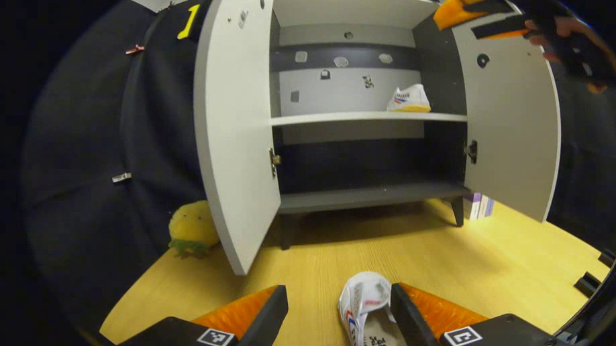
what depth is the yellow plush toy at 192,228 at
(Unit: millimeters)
498 millimeters.
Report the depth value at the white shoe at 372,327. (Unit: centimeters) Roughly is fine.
22 centimeters.
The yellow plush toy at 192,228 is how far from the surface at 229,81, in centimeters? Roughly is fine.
45 centimeters.
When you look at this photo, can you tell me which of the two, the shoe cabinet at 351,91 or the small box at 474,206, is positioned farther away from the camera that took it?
The shoe cabinet.
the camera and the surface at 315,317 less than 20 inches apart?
Yes.
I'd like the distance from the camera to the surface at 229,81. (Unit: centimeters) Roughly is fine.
22 centimeters.
